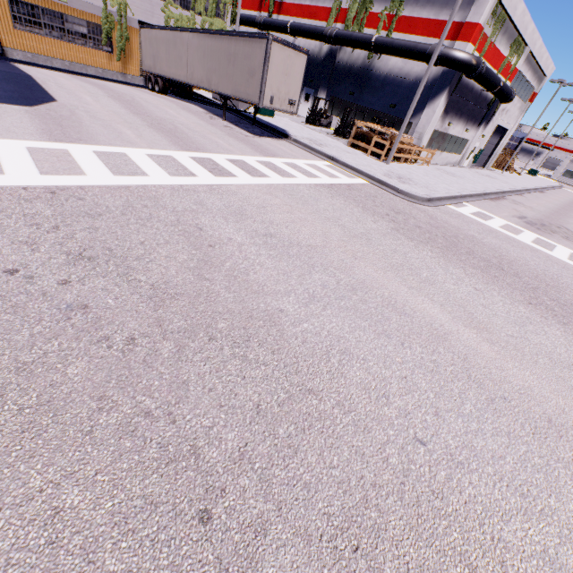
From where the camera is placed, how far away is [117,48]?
68.4ft

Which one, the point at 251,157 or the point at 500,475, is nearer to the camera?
the point at 500,475

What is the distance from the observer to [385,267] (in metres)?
6.81

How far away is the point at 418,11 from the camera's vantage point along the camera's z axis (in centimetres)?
2056

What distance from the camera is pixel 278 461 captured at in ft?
9.14

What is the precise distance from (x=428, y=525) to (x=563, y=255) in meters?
14.4

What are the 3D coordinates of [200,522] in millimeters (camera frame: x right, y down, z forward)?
(-686, 1874, 2275)

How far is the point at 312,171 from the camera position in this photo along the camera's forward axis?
41.2ft

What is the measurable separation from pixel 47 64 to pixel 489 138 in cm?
4048

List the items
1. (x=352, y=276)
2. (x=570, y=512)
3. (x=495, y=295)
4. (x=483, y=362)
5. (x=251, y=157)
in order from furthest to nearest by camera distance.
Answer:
1. (x=251, y=157)
2. (x=495, y=295)
3. (x=352, y=276)
4. (x=483, y=362)
5. (x=570, y=512)

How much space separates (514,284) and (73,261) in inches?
405

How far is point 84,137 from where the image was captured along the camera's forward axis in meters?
8.63

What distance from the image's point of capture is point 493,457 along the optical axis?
3438 mm

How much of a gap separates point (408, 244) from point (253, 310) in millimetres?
5917

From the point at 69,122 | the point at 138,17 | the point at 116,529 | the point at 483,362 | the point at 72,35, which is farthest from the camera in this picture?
the point at 138,17

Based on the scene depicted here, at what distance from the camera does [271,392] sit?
3365mm

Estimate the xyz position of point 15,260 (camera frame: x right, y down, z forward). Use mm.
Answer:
(-3776, -368, 3994)

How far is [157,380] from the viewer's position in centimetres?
312

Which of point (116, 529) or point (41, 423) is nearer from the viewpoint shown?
point (116, 529)

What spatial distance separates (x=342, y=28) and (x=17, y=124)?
27131 millimetres

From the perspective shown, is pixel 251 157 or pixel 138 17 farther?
pixel 138 17

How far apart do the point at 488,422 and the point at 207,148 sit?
11838 mm

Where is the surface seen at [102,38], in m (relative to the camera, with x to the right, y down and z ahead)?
(-12.88, -17.40, 20.06)
